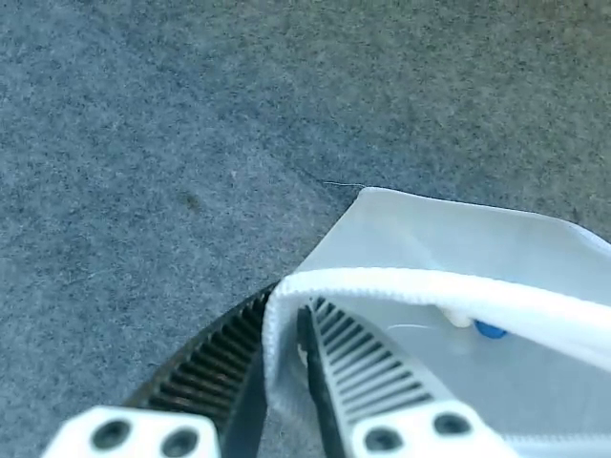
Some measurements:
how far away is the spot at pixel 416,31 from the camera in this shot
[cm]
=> 32.6
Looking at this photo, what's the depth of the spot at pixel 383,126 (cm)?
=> 30.4
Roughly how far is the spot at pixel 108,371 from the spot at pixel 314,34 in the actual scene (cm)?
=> 26.3
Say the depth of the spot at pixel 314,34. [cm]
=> 31.6
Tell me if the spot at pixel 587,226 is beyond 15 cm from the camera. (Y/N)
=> Y
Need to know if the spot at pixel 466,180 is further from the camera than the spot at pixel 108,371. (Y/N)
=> Y
